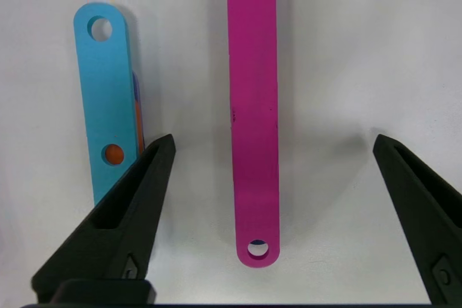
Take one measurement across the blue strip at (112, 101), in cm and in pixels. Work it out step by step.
True span ~ 2.1 cm
Endpoints: (83, 105), (135, 99)
Apparent span = sqrt((135 - 83)**2 + (105 - 99)**2) = 52 px
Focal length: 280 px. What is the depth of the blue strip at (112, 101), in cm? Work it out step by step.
Depth = focal length * true span / apparent span = 280 * 2.1 / 52 = 11.3 cm
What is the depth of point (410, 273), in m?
0.139
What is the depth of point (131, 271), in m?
0.082
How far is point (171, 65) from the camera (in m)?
0.124
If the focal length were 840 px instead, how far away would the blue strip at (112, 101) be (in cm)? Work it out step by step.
Depth = focal length * true span / apparent span = 840 * 2.1 / 52 = 33.9 cm
